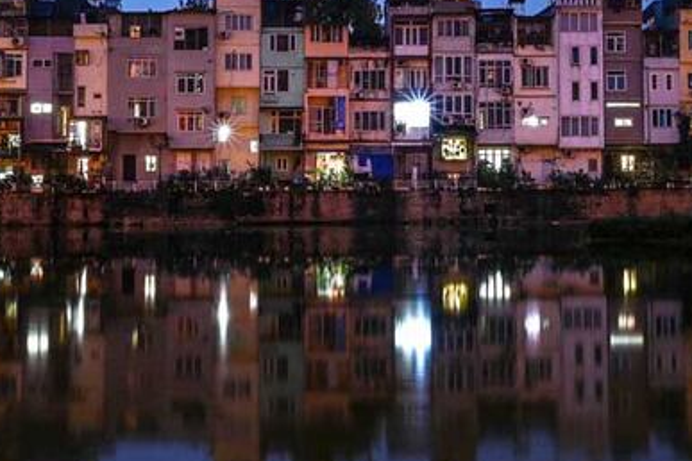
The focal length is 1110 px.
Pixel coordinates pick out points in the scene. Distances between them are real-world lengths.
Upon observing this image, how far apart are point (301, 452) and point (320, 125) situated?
59.3 meters

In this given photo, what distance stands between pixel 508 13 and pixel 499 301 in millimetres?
48028

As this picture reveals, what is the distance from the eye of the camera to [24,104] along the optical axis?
7442 centimetres

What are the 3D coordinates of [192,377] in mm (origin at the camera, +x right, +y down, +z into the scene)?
(-2801, 2672, 20681)

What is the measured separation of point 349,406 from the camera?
18173mm

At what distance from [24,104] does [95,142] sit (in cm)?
587

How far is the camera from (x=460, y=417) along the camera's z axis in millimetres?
17318

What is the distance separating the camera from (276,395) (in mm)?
19143

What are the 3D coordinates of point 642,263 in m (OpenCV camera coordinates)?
(11.38, 1.26, 42.56)

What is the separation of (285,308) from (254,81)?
45.4 meters

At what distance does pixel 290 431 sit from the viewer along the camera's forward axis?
16621 mm

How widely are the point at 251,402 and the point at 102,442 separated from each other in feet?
10.1

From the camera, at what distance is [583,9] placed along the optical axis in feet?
243

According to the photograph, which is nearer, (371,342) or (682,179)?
(371,342)

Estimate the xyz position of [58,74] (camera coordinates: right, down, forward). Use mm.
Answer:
(-19292, -10505, 74378)

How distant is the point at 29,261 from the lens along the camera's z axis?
1821 inches

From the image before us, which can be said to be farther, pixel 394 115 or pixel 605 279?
pixel 394 115

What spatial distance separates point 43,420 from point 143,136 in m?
58.8

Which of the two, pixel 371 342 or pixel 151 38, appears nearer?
pixel 371 342

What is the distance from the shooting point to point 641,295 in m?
32.5

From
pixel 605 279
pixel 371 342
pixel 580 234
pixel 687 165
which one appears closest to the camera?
pixel 371 342

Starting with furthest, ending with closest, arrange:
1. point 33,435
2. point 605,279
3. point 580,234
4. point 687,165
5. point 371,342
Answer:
point 687,165, point 580,234, point 605,279, point 371,342, point 33,435

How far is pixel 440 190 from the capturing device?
65.6m
